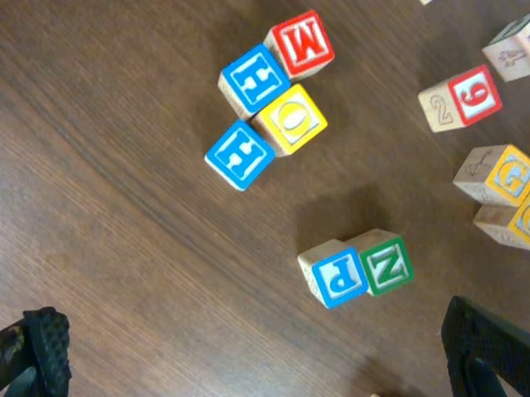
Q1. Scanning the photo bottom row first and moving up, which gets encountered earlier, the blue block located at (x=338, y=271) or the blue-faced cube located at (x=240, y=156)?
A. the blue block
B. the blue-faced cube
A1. A

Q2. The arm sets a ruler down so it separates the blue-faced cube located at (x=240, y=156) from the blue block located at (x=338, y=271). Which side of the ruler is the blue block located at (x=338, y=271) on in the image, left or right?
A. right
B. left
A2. A

